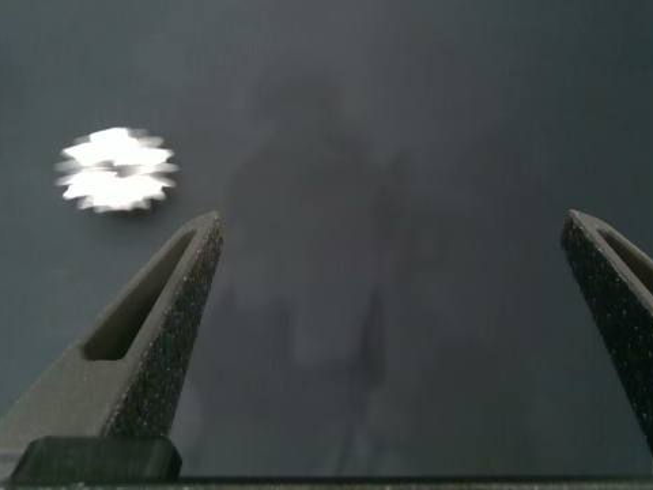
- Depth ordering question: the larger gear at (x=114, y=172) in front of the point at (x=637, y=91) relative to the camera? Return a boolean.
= true
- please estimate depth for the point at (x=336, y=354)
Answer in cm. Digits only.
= 30.6
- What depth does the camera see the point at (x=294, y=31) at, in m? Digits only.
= 0.320
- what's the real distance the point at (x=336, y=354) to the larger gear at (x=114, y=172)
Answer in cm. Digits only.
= 18.6
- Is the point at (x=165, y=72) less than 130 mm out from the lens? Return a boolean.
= false
